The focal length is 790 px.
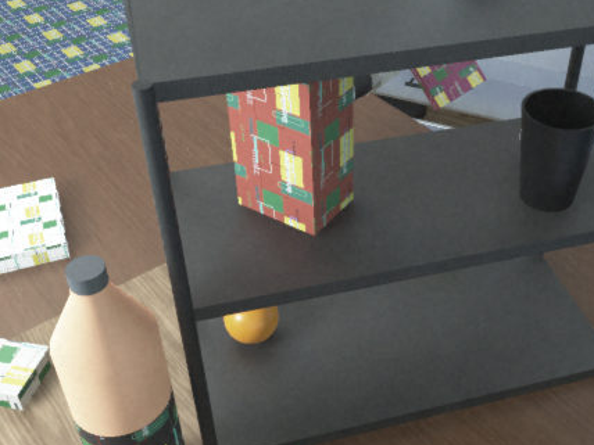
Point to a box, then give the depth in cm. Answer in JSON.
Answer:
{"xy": [2, 373], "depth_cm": 92.4}

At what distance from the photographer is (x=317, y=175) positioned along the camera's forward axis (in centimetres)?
71.9

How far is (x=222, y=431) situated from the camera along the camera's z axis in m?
0.858

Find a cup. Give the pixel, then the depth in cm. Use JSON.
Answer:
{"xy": [554, 149], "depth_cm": 71.3}

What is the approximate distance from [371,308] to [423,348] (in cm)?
9.0

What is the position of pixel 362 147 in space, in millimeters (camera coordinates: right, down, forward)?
(73, -83, 870)

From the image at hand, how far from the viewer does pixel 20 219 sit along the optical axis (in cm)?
113.6

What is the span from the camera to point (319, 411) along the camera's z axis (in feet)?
2.859

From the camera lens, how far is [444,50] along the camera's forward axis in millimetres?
583

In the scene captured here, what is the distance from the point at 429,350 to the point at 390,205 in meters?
0.228

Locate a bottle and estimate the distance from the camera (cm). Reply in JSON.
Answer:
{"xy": [121, 398], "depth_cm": 66.7}

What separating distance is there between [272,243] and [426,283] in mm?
329

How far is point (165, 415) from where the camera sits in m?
0.720

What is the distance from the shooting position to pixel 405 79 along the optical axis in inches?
79.21

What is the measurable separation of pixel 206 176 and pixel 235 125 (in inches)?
4.61

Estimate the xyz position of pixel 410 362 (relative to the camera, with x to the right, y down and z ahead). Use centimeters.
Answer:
(13.2, 16.3, 91.6)

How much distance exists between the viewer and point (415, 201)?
79.2 centimetres
